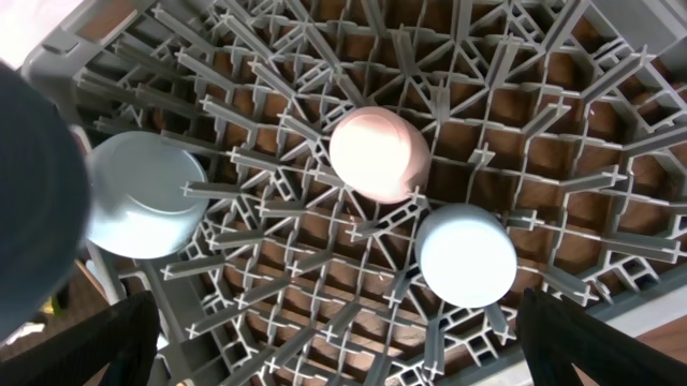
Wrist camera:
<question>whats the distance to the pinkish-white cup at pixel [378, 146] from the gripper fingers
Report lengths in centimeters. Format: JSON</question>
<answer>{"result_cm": 15.4}</answer>
